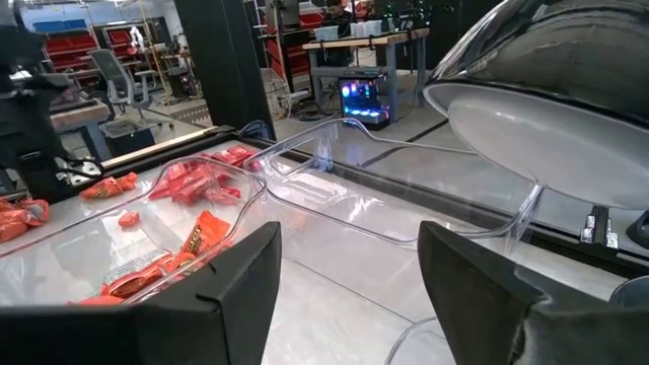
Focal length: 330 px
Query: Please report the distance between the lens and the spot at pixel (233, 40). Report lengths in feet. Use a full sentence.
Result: The spot at pixel (233, 40) has a depth from the camera of 8.8 feet.
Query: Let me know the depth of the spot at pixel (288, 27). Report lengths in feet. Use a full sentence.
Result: The spot at pixel (288, 27) is at a depth of 11.6 feet.
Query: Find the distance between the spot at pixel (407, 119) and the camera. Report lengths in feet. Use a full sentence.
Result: Judging by eye, the spot at pixel (407, 119) is 10.8 feet from the camera.
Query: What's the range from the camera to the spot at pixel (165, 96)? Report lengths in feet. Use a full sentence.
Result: The image puts the spot at pixel (165, 96) at a depth of 14.8 feet.
